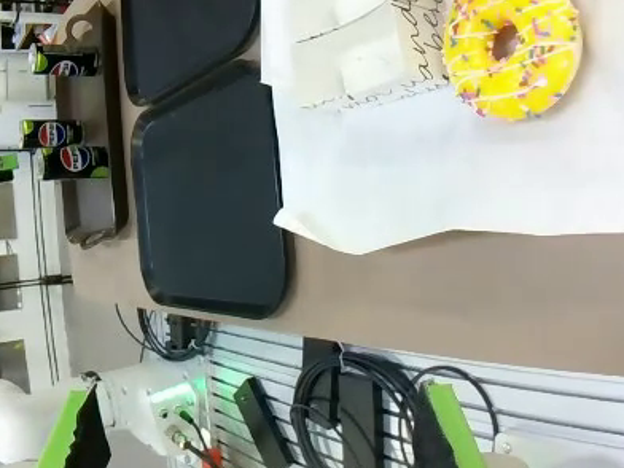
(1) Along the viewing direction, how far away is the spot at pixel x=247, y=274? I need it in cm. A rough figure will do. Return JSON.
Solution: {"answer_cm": 56}
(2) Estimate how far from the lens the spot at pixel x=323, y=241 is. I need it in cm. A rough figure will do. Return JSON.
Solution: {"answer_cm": 48}
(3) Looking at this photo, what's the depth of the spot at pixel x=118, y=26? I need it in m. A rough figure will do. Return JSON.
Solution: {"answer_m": 0.75}
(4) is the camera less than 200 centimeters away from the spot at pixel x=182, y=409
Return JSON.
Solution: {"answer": true}
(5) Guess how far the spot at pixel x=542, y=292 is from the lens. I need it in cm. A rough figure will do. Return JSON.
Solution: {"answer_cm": 35}
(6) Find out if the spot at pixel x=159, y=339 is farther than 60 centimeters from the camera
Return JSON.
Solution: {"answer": true}
